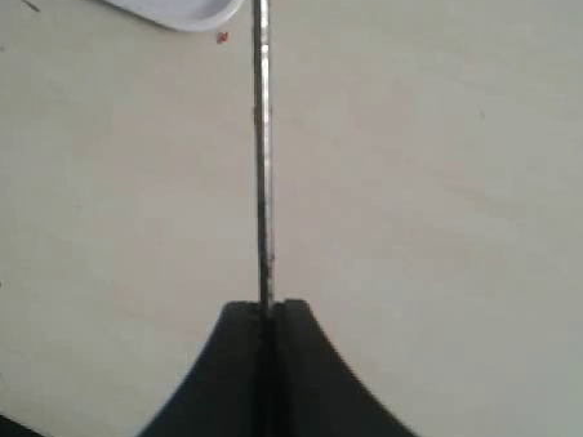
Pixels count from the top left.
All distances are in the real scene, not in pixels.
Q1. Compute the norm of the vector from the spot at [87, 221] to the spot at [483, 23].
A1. 24.6 cm

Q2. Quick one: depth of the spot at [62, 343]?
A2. 34.0 cm

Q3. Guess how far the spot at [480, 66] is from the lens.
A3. 35.1 cm

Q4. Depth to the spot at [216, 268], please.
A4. 34.2 cm

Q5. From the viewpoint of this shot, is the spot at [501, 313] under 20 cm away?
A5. no

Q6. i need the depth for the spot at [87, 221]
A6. 35.0 cm

